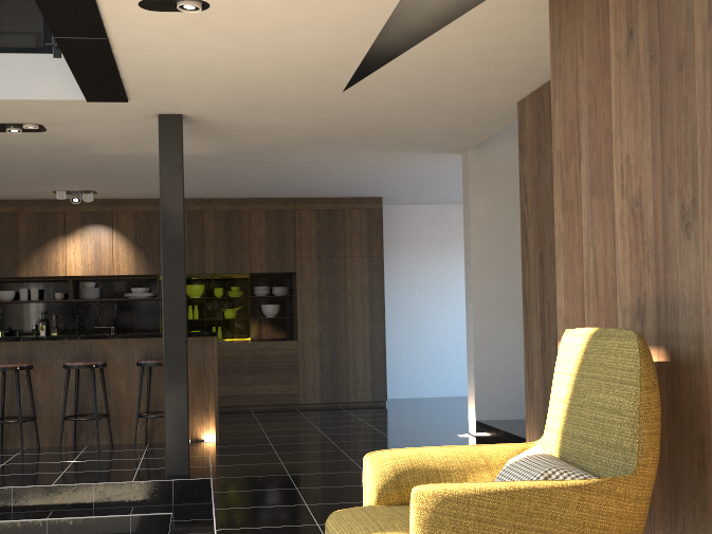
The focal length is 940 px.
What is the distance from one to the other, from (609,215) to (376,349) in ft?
28.4

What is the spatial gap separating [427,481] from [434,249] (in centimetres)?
1003

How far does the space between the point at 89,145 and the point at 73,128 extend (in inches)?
28.5

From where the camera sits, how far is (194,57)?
5.52 m

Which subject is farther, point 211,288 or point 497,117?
point 211,288

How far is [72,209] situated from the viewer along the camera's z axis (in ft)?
37.9

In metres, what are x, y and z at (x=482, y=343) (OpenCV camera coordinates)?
(1.19, 0.72, 8.84)

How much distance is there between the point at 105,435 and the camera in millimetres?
8688

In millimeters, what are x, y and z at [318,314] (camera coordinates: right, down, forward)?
(-476, 611, 11991)

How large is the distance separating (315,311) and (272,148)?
3.84 metres

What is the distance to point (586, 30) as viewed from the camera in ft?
12.3

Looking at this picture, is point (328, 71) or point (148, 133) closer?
point (328, 71)

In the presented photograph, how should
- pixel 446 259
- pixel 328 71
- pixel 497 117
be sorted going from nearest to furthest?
pixel 328 71, pixel 497 117, pixel 446 259

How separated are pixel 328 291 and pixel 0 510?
612cm

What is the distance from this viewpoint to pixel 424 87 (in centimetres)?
642

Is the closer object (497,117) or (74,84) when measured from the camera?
(74,84)

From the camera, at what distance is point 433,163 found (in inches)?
379

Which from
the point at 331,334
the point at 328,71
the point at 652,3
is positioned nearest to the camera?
the point at 652,3

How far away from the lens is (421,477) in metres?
3.26

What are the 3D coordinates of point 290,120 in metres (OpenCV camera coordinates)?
(-0.51, -1.14, 7.33)

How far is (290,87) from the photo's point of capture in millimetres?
6298

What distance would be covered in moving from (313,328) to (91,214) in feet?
10.3

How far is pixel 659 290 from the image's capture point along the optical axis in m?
3.18
